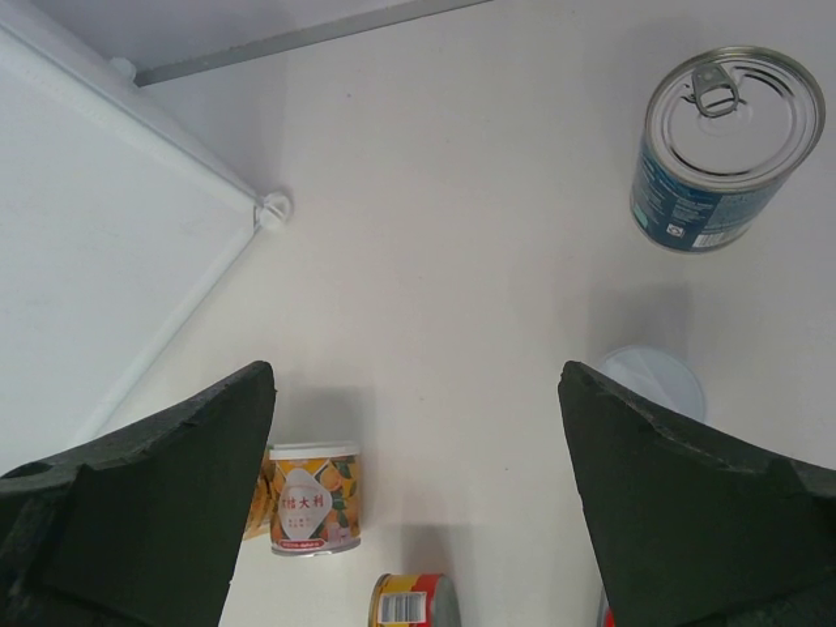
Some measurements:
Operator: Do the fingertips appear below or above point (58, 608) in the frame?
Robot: The fingertips appear above point (58, 608) in the frame.
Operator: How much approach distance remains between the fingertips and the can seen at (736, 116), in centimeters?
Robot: The can seen at (736, 116) is 17.6cm ahead.
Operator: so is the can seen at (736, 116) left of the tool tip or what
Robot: No.
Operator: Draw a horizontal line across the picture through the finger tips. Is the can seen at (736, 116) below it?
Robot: No.
